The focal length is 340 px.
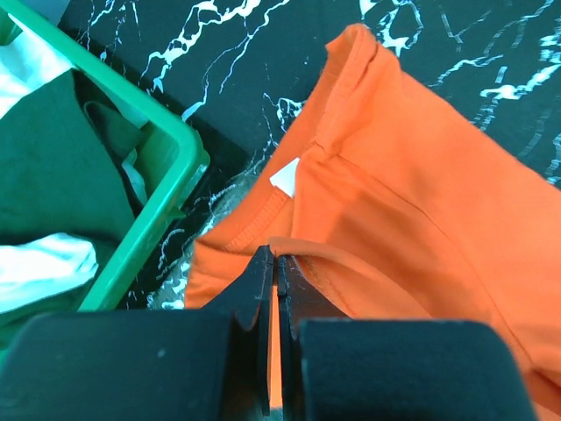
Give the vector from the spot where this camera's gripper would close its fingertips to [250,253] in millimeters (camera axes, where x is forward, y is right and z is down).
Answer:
(107, -22, 11)

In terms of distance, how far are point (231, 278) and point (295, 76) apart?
159 mm

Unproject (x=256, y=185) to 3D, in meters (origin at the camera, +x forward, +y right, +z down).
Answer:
(0.256, -0.019, -0.021)

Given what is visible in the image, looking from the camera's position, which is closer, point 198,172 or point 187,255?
point 198,172

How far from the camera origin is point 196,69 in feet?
0.886

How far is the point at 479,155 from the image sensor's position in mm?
227

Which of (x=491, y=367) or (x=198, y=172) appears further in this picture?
(x=198, y=172)

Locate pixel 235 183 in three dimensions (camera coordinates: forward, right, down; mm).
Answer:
(269, -36, -24)

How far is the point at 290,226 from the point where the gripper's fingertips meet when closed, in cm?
10.0

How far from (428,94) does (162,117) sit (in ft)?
0.569

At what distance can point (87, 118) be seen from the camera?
0.230 meters

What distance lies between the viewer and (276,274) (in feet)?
0.372

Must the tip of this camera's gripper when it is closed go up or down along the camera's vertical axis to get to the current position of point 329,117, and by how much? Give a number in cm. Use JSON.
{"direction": "up", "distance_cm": 8.2}

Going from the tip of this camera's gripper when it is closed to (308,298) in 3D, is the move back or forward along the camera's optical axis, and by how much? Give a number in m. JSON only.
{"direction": "back", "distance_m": 0.060}

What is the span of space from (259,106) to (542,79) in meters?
0.194

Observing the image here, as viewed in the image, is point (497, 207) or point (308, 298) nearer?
point (308, 298)

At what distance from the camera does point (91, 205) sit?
25.6 centimetres

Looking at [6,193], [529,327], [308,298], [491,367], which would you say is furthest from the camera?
[6,193]

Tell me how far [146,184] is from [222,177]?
2.50 inches

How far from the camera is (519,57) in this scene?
0.740ft

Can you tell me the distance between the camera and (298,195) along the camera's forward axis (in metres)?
0.241

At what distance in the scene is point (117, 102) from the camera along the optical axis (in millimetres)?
252

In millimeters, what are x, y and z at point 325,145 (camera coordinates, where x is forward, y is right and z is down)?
(231, 30, -46)

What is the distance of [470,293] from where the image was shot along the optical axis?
0.228 meters

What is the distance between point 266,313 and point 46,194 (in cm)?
25.4

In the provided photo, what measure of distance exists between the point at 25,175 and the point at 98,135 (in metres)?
0.071

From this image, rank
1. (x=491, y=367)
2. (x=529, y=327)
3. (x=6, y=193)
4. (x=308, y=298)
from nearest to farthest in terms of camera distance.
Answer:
(x=491, y=367)
(x=308, y=298)
(x=529, y=327)
(x=6, y=193)
